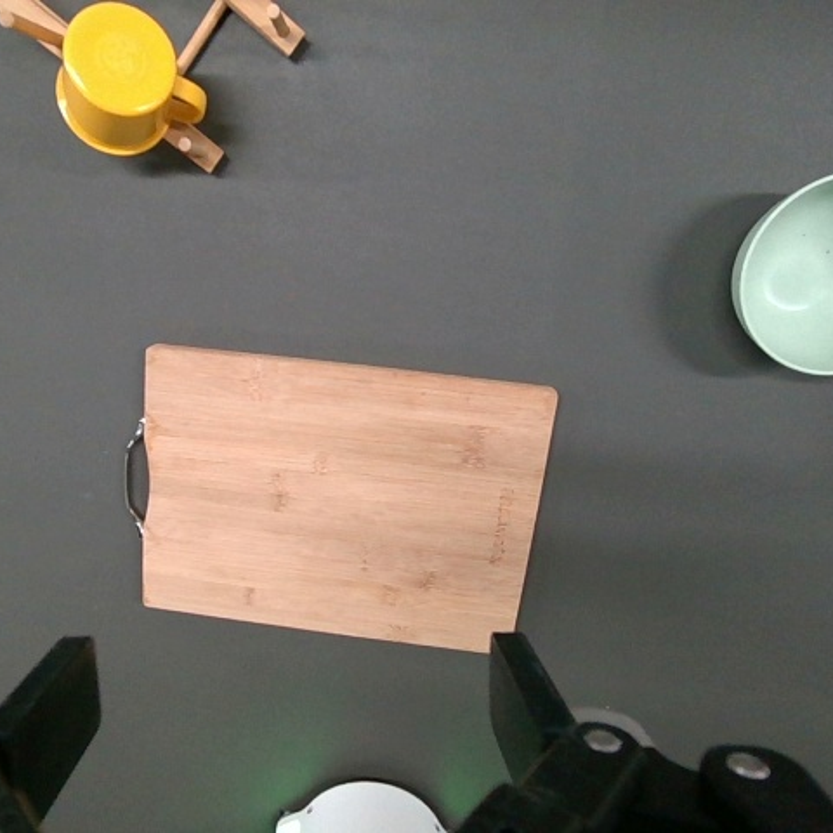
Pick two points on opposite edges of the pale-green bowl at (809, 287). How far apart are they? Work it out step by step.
Actual span ≈ 12.7 cm
Edge pixels: (810, 184), (810, 372)
Span in pixels = 372 - 184 = 188 px
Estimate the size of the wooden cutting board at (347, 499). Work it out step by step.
Actual span ≈ 32.3 cm
Edge pixels: (149, 476), (534, 521)
Span in pixels = √((534 - 149)² + (521 - 476)²) = 388 px
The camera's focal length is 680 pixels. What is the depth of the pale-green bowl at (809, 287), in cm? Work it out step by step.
Depth = focal length · actual span / span in pixels = 680 · 12.7 / 188 = 45.9 cm
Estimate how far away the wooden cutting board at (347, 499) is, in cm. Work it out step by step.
Depth = focal length · actual span / span in pixels = 680 · 32.3 / 388 = 56.6 cm
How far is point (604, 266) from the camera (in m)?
0.507
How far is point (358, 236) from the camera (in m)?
0.518
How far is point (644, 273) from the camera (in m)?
0.506
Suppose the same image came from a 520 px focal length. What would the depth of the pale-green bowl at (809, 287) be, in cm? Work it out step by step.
Depth = focal length · actual span / span in pixels = 520 · 12.7 / 188 = 35.1 cm
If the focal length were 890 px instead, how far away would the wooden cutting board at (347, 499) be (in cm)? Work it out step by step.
Depth = focal length · actual span / span in pixels = 890 · 32.3 / 388 = 74.1 cm
